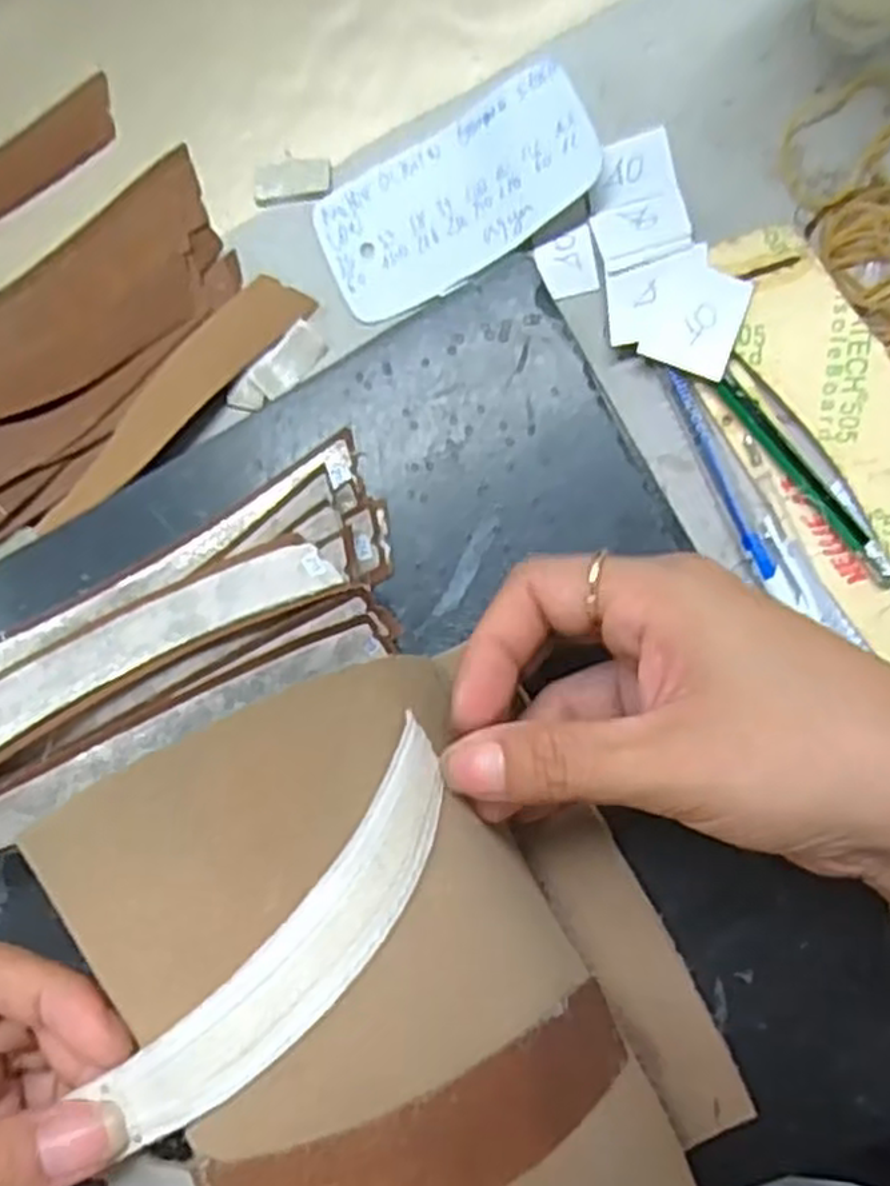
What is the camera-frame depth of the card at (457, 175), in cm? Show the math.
Edges: (333, 278), (588, 114)
True size across the line of sight ≈ 11.0 cm
Size in the image = √((588 - 333)² + (278 - 114)²) = 303 px
Focal length ≈ 910 px
Distance = focal length · true size / size in the image = 910 · 11.0 / 303 = 33.0 cm
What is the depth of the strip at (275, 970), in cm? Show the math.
Edges: (444, 785), (124, 1150)
True size across the line of sight ≈ 10.7 cm
Size in the image = √((444 - 124)² + (1150 - 785)²) = 485 px
Distance = focal length · true size / size in the image = 910 · 10.7 / 485 = 20.1 cm
